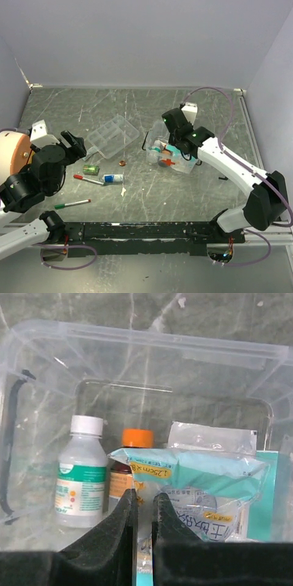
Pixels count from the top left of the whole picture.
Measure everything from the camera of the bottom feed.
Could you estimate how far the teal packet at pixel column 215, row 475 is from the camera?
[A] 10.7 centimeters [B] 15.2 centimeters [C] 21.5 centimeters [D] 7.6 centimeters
[B]
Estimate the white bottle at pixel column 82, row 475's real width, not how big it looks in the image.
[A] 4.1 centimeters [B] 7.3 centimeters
[A]
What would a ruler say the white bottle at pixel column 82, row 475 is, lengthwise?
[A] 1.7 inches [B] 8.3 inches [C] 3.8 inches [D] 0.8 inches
[C]
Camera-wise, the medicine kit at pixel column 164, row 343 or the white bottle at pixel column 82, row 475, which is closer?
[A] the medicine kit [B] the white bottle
[A]
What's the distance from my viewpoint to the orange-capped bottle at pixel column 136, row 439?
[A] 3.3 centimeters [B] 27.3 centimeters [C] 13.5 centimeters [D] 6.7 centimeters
[B]
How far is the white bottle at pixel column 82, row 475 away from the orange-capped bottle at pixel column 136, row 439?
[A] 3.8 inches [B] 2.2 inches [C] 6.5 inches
[B]
